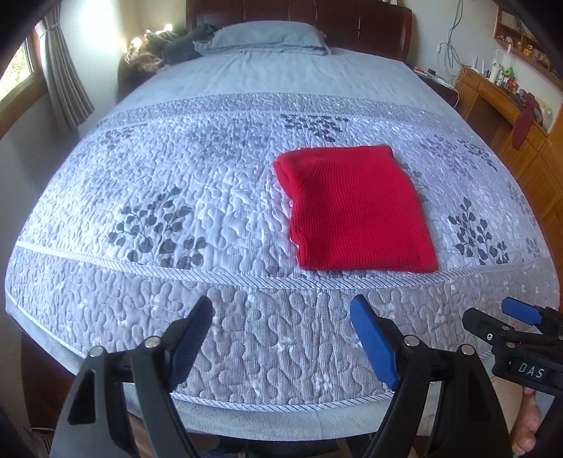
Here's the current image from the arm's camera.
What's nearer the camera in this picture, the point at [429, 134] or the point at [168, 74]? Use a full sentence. In the depth comparison of the point at [429, 134] and the point at [168, 74], the closer one is the point at [429, 134].
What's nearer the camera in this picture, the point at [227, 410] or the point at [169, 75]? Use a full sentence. In the depth comparison of the point at [227, 410] and the point at [169, 75], the closer one is the point at [227, 410].
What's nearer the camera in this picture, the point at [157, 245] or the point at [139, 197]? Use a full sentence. In the depth comparison of the point at [157, 245] and the point at [139, 197], the closer one is the point at [157, 245].
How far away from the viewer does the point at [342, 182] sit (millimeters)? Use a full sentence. Relative to the camera, the point at [342, 182] sits at a depth of 340 mm.
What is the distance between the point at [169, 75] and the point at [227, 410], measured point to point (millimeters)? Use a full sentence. Measured point to point, the point at [169, 75] and the point at [227, 410] are 1335 mm apart.
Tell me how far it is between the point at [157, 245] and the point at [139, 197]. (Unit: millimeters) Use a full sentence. The actual distance between the point at [157, 245] and the point at [139, 197] is close to 136 mm.
